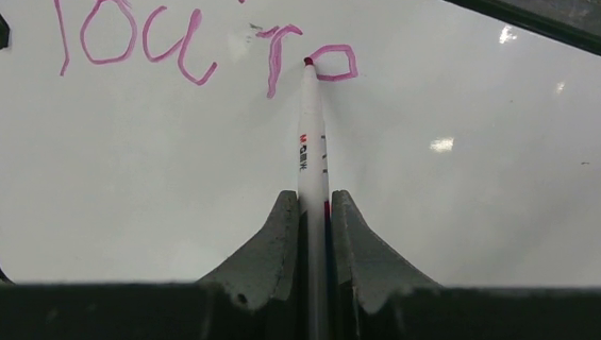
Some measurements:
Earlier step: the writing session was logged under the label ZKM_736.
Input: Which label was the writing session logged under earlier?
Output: The writing session was logged under the label ZKM_736.
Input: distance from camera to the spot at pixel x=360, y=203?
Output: 222 mm
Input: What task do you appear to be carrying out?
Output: I appear to be writing on a glossy white surface with a marker.
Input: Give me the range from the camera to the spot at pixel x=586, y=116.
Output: 169 mm
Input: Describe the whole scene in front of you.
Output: A dark gripper holds a mostly white marker with its reddish tip against a glossy white surface. Pink handwritten strokes run across the upper part of the surface, and bright reflections show on the right. A dark edge crosses the top right corner.
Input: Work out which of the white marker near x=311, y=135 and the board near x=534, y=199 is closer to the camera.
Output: The white marker
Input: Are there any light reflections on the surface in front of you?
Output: Yes, bright reflections are visible on the right side of the surface.
